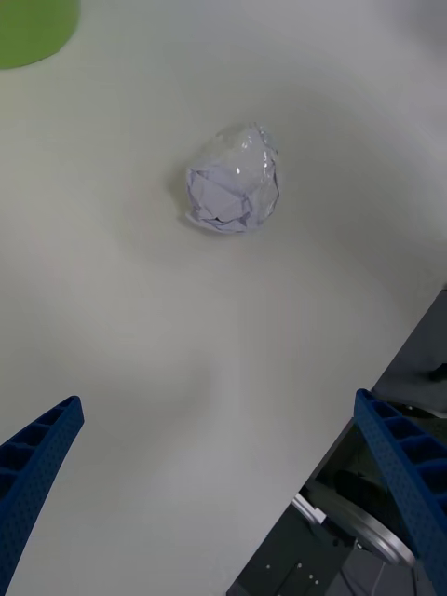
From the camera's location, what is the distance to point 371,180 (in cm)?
35.3

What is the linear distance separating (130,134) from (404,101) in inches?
11.53

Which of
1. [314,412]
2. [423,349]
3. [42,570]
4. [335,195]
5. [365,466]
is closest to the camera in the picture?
[42,570]

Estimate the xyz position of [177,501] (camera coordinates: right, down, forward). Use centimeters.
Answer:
(-3.1, 14.0, 25.2)

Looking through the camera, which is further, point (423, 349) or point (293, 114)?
point (423, 349)

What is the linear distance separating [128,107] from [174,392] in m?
0.237

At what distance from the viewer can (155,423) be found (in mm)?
259

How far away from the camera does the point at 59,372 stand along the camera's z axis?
250 millimetres

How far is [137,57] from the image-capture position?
0.318 metres

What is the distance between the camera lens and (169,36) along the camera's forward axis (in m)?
0.331

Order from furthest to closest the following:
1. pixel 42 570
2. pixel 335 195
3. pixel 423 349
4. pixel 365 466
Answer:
pixel 423 349 → pixel 365 466 → pixel 335 195 → pixel 42 570

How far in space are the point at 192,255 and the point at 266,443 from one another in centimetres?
15.6

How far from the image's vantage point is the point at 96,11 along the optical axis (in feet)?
1.042

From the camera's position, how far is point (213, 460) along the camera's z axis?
264 millimetres

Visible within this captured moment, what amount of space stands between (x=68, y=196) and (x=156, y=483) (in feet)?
0.722

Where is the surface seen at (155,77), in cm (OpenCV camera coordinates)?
(-5.9, -19.5, 31.9)

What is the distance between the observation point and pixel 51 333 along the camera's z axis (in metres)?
0.254

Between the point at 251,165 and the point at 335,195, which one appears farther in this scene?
the point at 335,195

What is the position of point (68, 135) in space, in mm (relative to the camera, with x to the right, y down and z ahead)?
(-122, -131, 288)

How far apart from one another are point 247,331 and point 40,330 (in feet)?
0.494

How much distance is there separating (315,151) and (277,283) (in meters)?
0.139

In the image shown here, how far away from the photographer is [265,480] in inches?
10.64

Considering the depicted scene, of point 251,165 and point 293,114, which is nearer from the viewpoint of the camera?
point 251,165
